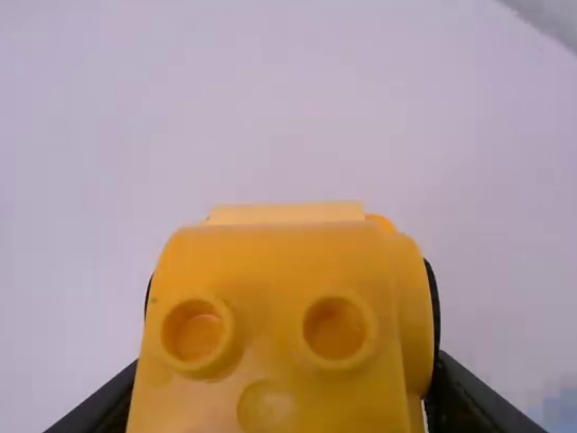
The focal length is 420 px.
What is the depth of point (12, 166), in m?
0.229
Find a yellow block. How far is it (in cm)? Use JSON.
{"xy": [285, 360], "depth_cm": 6.2}
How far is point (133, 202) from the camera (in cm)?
22.7
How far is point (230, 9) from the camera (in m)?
0.276
